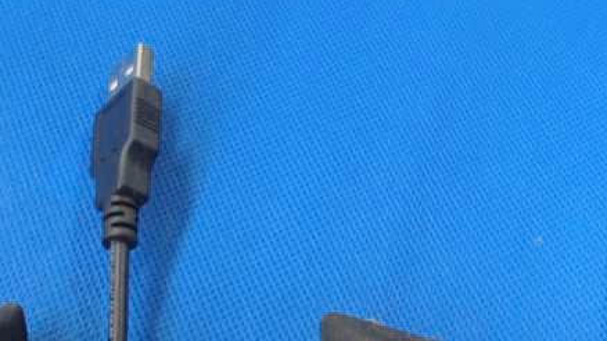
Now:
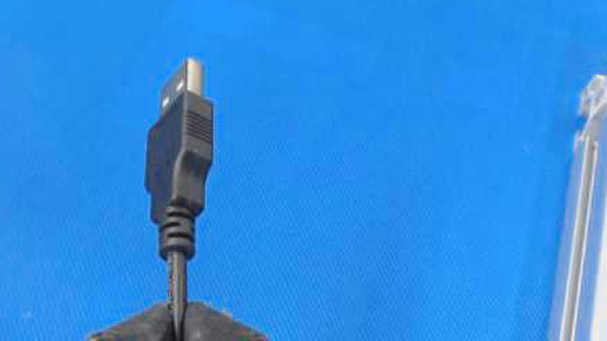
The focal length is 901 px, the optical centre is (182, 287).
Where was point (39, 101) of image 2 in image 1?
out of view
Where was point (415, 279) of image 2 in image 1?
[479, 136]
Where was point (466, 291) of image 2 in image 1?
[547, 151]
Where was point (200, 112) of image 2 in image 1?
moved
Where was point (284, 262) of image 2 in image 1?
[307, 117]
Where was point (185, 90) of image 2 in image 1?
moved
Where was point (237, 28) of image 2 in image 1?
out of view
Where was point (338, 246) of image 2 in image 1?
[377, 96]
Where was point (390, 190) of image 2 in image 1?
[440, 31]
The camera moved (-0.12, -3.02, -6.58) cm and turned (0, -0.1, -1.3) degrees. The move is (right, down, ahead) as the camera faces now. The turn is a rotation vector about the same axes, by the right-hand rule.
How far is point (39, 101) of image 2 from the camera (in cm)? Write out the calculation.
Same point in image 1: out of view, so can't triangulate
Estimated depth ~ 28.8 cm
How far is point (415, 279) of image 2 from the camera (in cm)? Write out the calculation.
Same point in image 1: (479, 136)
Lens distortion: small
Corrected for the turn = (479, 136) rotated by (0, 0.1, 1.3) degrees = (484, 143)
Disparity in y = 143 - 279 = -136 px
Pixels from centre = 143 - 287 = -144 px
Depth = (focal length * move down - pixels from centre * move ahead) / disparity = (901 * (-3.02) - (-144) * (-6.58)) / (-136) = (-2721.02 - 947.52) / (-136) = -3668.54 / (-136) = 27.0 cm
